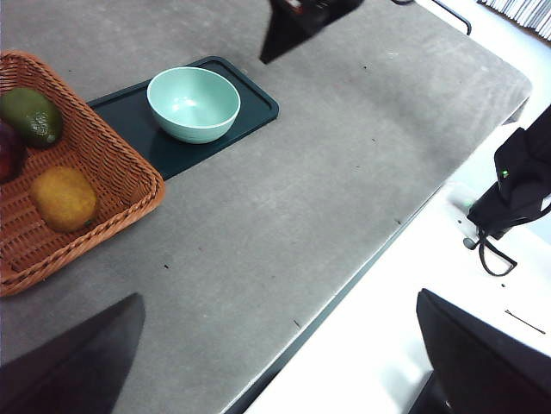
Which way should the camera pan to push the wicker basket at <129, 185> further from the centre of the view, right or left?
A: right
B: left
A

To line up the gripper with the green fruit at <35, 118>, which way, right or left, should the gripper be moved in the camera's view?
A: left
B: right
A

